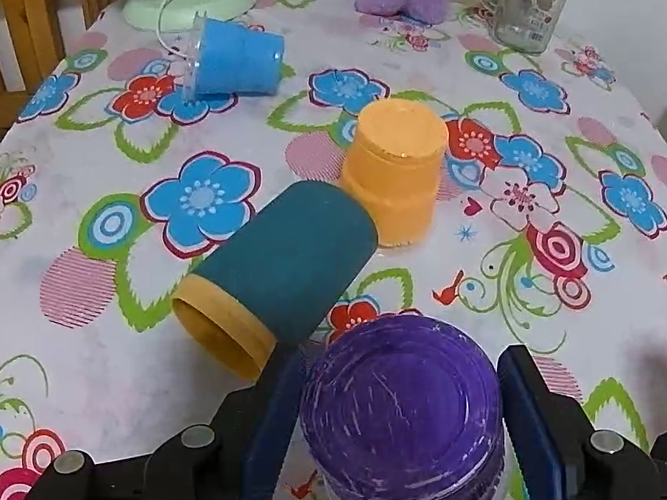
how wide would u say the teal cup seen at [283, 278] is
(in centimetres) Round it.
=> Something like 6 centimetres.
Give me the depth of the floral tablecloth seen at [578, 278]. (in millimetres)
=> Looks like 311 millimetres.
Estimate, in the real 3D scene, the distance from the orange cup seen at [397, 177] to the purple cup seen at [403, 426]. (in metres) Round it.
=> roughly 0.17 metres
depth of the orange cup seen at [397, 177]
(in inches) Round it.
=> I'd say 10 inches.
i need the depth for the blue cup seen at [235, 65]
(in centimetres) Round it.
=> Its depth is about 33 centimetres.
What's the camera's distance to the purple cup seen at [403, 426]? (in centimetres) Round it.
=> It's roughly 10 centimetres from the lens.
